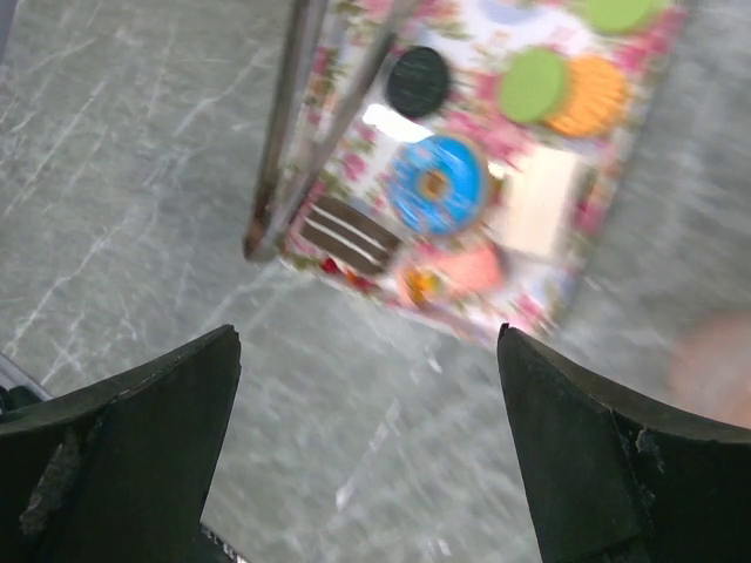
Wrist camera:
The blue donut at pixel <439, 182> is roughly 6.2 cm across.
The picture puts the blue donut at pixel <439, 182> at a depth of 29.1 cm.
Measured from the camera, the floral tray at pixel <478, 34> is 30.5 cm away.
